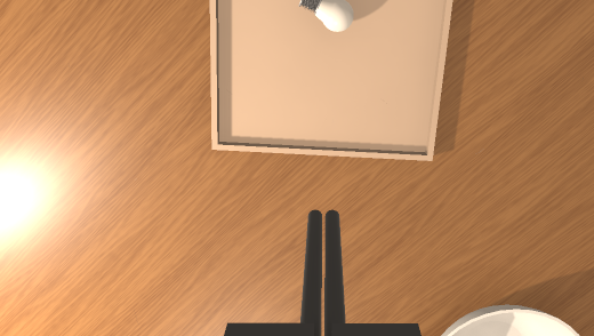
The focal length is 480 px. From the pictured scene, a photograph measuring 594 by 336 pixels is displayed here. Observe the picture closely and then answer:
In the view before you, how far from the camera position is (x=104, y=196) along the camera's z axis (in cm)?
43.6

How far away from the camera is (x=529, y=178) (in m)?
0.41

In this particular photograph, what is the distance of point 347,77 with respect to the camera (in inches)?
15.10

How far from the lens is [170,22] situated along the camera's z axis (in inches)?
14.95

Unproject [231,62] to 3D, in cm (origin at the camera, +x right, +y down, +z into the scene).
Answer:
(-5.2, -8.5, 38.5)

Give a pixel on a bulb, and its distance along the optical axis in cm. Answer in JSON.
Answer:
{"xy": [329, 10], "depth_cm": 34.6}

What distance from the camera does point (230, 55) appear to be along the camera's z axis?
0.38 metres

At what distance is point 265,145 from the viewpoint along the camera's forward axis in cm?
40.3

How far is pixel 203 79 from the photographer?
394 millimetres

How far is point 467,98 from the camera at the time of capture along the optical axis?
38.7 cm

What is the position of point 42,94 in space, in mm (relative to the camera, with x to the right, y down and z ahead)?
(-206, -61, 406)
